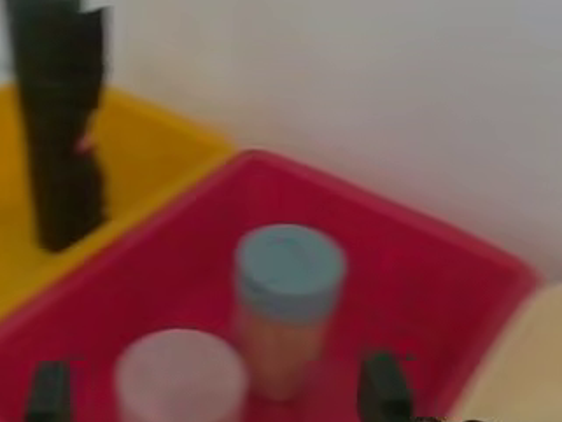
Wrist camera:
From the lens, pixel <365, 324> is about 409 mm away.
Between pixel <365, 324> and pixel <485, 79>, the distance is 153 mm.
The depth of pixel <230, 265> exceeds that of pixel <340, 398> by 68 mm.
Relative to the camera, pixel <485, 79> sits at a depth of 397 mm.
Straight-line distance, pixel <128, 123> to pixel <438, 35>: 201 mm.
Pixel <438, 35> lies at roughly 398 mm from the camera.
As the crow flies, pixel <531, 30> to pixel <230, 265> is 214 mm.
